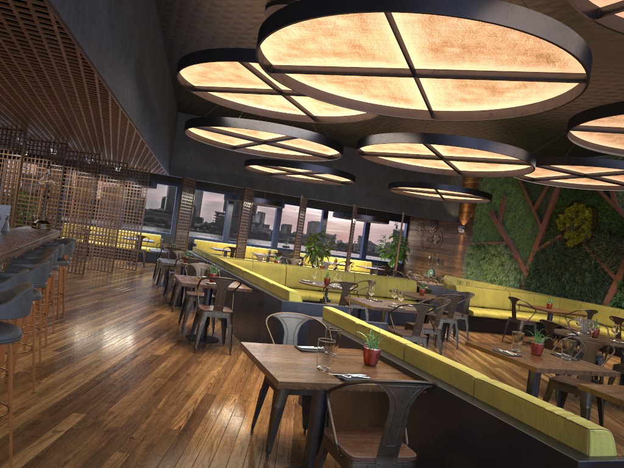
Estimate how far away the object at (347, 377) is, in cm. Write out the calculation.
Opposite edges: (335, 377), (370, 377)
Real size ≈ 19.5 cm
Size in the image = 370 - 335 = 35 px
Focal length ≈ 540 px
Depth = focal length · real size / size in the image = 540 · 19.5 / 35 = 300.9 cm
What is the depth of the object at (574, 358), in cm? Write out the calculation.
Opposite edges: (551, 354), (582, 353)
Real size ≈ 27.6 cm
Size in the image = √((582 - 551)² + (354 - 353)²) = 31 px
Depth = focal length · real size / size in the image = 540 · 27.6 / 31 = 480.8 cm
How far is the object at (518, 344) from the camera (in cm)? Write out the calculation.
Opposite edges: (518, 331), (514, 352)
Real size ≈ 19.3 cm
Size in the image = √((518 - 514)² + (352 - 331)²) = 21 px
Depth = focal length · real size / size in the image = 540 · 19.3 / 21 = 496.3 cm
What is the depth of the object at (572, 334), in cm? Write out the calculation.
Opposite edges: (563, 334), (585, 335)
Real size ≈ 27.9 cm
Size in the image = √((585 - 563)² + (335 - 334)²) = 22 px
Depth = focal length · real size / size in the image = 540 · 27.9 / 22 = 684.8 cm
